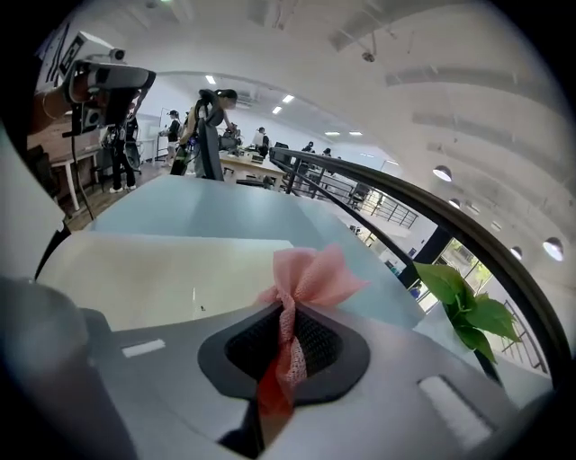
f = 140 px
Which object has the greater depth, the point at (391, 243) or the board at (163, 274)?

The point at (391, 243).

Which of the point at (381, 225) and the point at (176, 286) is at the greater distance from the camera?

The point at (381, 225).

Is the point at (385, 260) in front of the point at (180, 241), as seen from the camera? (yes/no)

No.

